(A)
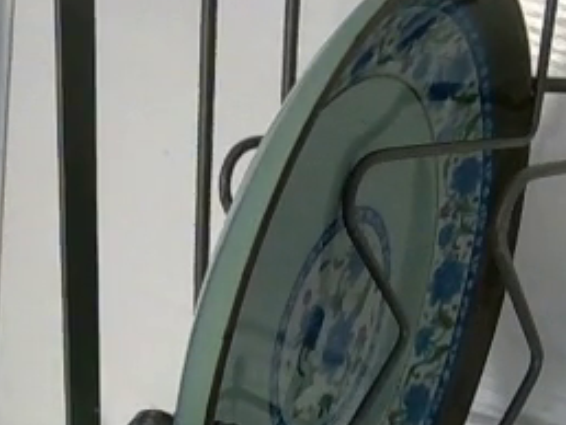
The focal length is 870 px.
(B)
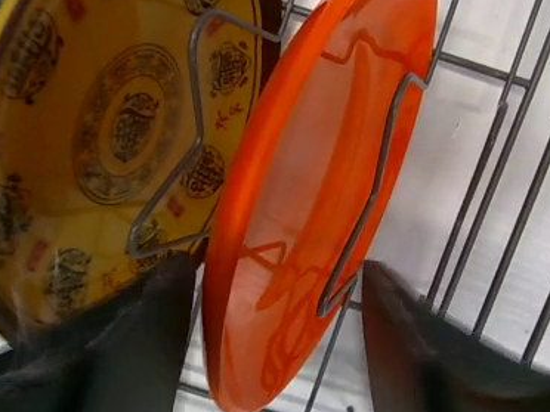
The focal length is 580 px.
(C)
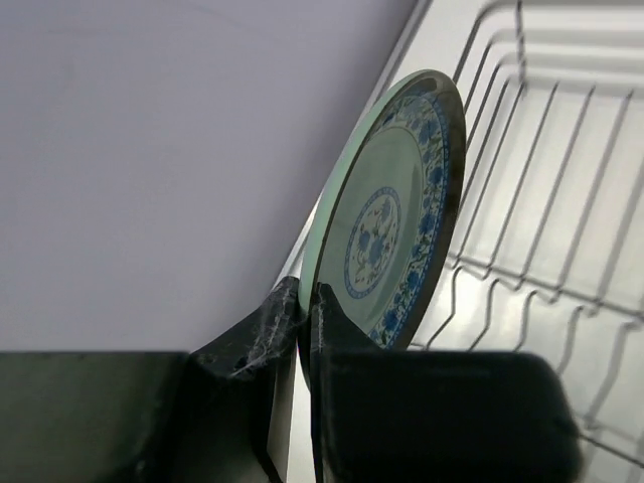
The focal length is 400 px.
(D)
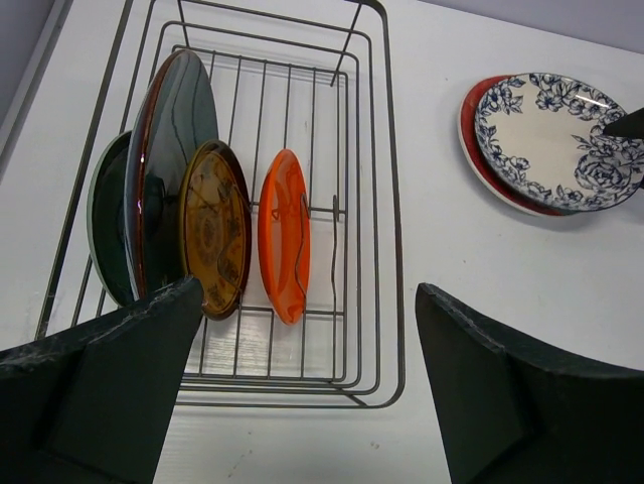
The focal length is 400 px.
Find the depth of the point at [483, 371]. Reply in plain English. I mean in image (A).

The z-distance from the camera to the point at [483, 371] is 0.243 m.

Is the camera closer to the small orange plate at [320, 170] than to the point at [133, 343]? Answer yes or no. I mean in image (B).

No

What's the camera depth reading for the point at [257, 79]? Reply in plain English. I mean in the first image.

Looking through the camera, the point at [257, 79] is about 0.287 m away.

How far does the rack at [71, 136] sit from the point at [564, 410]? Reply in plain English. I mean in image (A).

The distance from the point at [564, 410] to the rack at [71, 136] is 0.158 m.

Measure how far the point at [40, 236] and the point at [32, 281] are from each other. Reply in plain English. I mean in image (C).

The distance separating the point at [40, 236] and the point at [32, 281] is roughly 0.041 m.

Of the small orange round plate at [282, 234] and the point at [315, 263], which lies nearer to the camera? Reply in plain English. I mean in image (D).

Comparing the small orange round plate at [282, 234] and the point at [315, 263], the smaller distance from the camera belongs to the small orange round plate at [282, 234].

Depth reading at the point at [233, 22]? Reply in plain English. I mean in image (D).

In camera coordinates, the point at [233, 22] has a depth of 0.507 m.

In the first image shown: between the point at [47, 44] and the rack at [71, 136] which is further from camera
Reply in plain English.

Comparing how far the point at [47, 44] and the rack at [71, 136] are from the camera, the farther is the point at [47, 44].

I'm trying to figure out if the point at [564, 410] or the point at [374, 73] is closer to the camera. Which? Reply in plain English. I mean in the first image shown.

Depth-wise, of the point at [564, 410] and the point at [374, 73], the nearer is the point at [374, 73].

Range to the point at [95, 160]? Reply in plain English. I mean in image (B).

The camera sees the point at [95, 160] at a depth of 0.178 m.

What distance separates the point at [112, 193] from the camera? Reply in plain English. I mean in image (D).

The distance from the camera to the point at [112, 193] is 0.281 m.

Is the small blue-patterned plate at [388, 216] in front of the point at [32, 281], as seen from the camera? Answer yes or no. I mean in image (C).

Yes

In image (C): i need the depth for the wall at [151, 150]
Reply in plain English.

From the lens, the wall at [151, 150] is about 0.345 m away.

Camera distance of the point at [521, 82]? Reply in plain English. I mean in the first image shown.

The point at [521, 82] appears at a camera distance of 0.217 m.

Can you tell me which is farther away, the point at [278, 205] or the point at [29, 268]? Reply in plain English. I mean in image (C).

Between the point at [278, 205] and the point at [29, 268], the more distant from the lens is the point at [278, 205].

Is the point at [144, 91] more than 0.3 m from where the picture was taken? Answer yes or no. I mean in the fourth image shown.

Yes

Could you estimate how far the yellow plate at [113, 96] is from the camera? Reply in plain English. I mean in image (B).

From the lens, the yellow plate at [113, 96] is about 0.174 m away.

